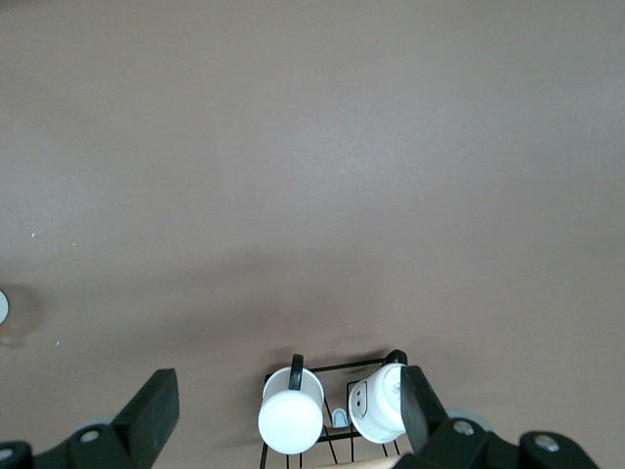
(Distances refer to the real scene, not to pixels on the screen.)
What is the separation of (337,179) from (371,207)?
0.073 meters

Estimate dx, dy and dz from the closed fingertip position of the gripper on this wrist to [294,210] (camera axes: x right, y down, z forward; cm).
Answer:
(-2.3, -10.2, 45.9)

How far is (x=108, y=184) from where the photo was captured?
60.9cm

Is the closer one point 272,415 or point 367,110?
point 272,415

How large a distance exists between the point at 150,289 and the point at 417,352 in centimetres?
46.5

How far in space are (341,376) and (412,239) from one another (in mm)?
265

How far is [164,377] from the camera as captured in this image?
0.455 feet

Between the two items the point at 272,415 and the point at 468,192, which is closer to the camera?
the point at 272,415

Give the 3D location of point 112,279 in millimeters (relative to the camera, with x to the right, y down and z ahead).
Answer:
(-336, 73, 624)

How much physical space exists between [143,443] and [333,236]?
52.1 centimetres

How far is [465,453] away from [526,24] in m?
0.715

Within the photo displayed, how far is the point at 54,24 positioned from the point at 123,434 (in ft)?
2.304

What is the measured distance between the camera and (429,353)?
652mm

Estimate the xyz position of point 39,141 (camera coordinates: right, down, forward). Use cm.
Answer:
(-44.1, -15.2, 59.9)

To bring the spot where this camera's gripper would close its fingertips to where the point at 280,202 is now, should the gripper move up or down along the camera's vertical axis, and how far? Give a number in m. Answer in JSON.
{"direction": "up", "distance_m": 0.114}

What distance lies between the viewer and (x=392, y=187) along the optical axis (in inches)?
24.55

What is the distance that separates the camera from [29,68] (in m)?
0.588

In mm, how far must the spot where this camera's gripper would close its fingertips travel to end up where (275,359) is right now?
508

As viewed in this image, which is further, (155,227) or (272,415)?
(155,227)

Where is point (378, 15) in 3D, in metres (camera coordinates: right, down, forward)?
(0.101, -0.351, 0.597)

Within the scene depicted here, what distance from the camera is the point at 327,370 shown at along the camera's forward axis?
65.0 centimetres

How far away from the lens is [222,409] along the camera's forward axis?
2.137ft

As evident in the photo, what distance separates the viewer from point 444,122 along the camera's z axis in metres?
0.616

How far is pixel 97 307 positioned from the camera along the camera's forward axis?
62.7cm

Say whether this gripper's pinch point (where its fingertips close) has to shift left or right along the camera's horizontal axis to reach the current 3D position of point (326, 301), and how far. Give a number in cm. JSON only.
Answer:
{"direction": "right", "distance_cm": 3.0}
